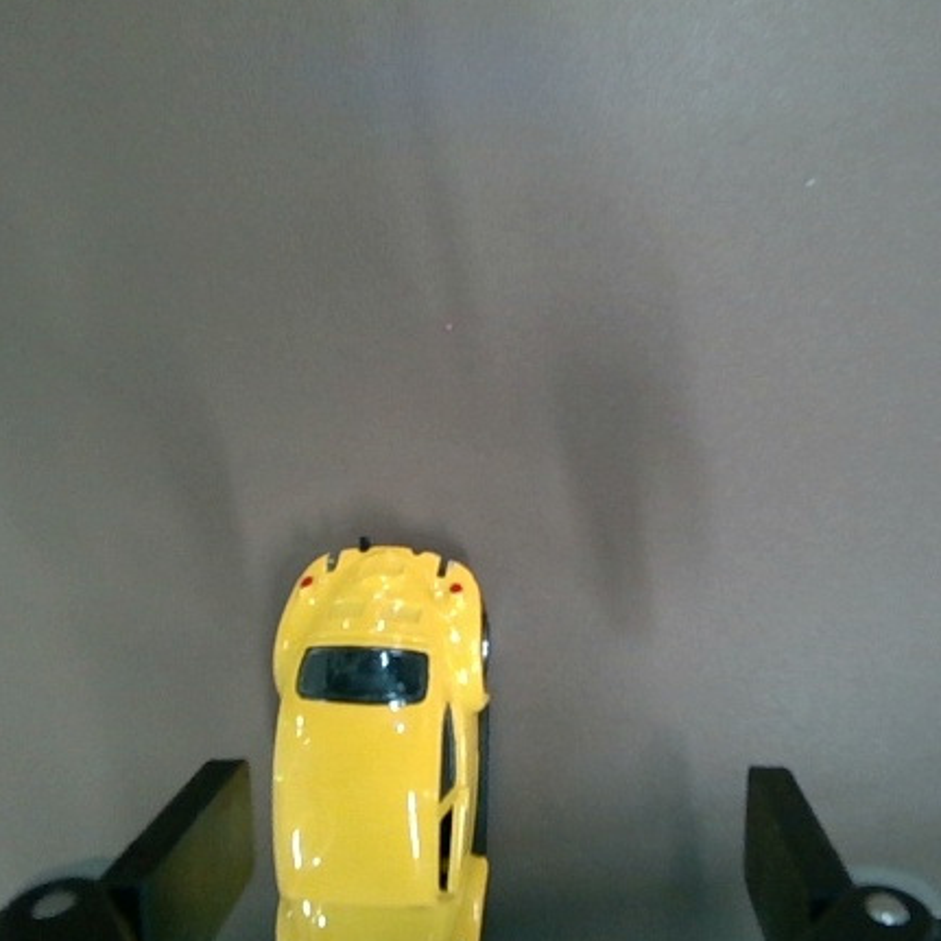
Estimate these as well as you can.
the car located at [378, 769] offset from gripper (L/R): Left: 0.025 m.
